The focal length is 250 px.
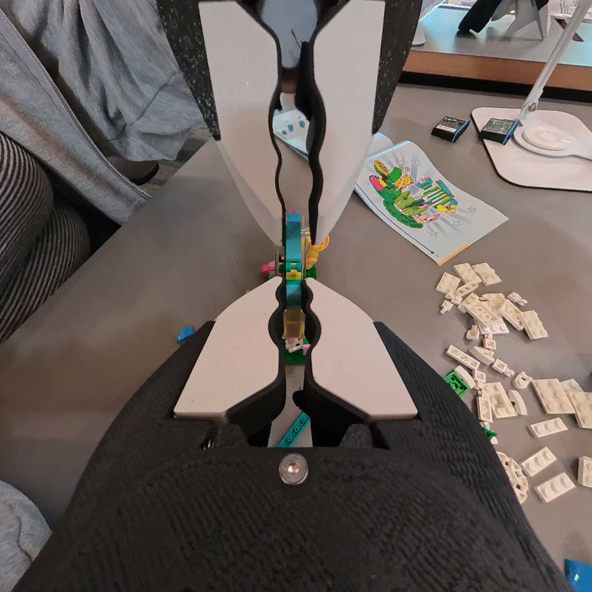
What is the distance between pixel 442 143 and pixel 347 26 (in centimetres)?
38.7

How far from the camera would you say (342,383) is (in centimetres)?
7.2

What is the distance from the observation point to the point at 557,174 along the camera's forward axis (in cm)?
33.4

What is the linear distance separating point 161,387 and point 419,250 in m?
0.277

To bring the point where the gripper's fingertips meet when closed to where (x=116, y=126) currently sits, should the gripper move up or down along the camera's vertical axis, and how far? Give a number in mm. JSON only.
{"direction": "up", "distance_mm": 171}

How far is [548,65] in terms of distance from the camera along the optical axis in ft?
1.154

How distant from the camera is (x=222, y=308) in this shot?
0.236 meters

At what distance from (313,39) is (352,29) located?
0.57 inches

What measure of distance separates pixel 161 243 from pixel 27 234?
10.9 centimetres

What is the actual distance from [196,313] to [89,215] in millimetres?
252

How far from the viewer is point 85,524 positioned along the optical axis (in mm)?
46

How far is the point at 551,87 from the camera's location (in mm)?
465

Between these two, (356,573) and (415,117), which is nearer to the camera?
(356,573)

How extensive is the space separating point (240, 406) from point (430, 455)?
0.046 m

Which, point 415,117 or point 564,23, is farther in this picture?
point 564,23

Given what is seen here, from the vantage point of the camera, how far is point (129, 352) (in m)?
0.214

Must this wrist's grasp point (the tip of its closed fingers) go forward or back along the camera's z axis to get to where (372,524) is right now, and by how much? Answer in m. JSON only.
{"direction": "back", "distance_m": 0.102}

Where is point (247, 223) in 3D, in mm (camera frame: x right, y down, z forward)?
(-58, -87, 297)

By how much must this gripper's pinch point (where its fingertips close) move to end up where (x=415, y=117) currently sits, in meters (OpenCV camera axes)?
(0.209, -0.304, 0.289)

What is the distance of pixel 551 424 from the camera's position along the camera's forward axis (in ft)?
0.578

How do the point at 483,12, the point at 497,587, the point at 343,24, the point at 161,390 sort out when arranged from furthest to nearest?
the point at 483,12
the point at 343,24
the point at 161,390
the point at 497,587

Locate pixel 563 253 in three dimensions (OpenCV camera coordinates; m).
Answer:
(0.287, -0.046, 0.266)

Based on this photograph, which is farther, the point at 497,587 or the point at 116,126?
the point at 116,126

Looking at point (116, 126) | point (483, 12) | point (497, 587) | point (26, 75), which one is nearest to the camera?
point (497, 587)

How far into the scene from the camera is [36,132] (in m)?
0.232

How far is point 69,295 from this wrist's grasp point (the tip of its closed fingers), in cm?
24.4

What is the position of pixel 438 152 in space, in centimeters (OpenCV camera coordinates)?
(21.5, -21.7, 37.5)
